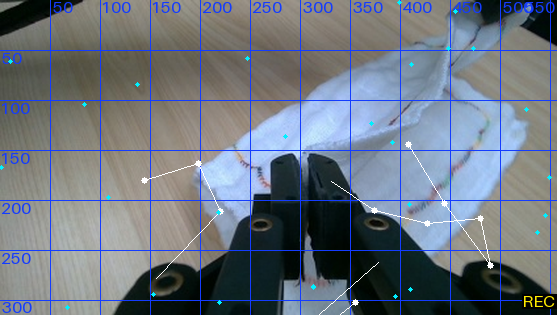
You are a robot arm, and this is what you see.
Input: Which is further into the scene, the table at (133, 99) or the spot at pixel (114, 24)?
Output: The spot at pixel (114, 24)
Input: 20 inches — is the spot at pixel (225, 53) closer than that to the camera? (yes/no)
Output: Yes
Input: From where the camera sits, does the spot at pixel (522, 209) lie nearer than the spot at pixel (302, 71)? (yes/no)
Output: Yes
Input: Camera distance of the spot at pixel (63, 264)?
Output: 6.1 inches
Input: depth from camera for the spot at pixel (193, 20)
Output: 12.0 inches
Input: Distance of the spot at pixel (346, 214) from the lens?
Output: 3.0 inches
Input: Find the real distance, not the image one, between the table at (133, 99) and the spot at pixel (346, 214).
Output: 8.4 inches
